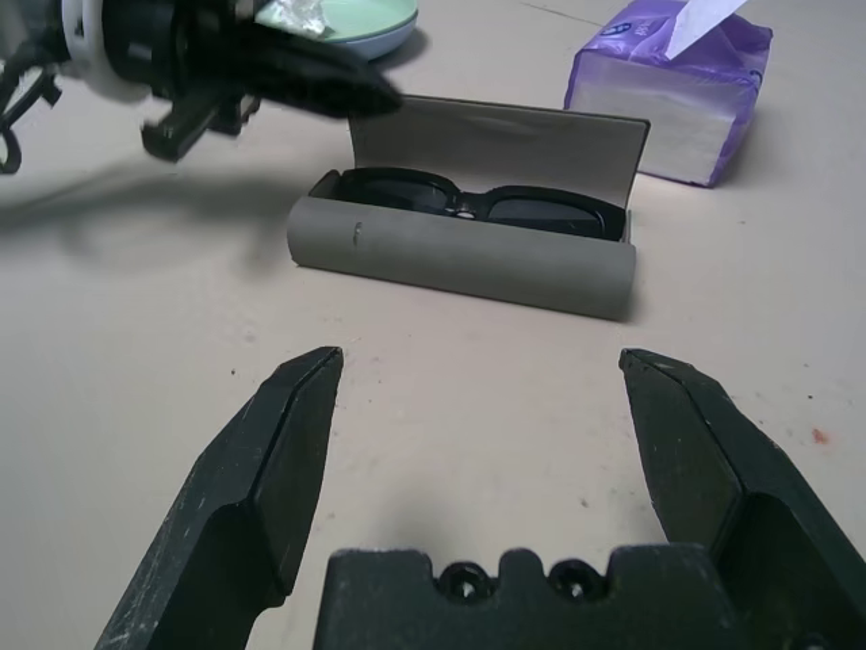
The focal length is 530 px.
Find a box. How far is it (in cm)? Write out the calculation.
Position in the image: (670, 88)
Opposite edges: (572, 65), (754, 108)
Size in the image = sqrt((754 - 572)^2 + (108 - 65)^2) = 187 px
True size ≈ 9.8 cm
Distance = focal length * true size / size in the image = 530 * 9.8 / 187 = 27.8 cm
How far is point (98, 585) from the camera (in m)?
0.142
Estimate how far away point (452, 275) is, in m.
0.230
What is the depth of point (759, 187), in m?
0.304
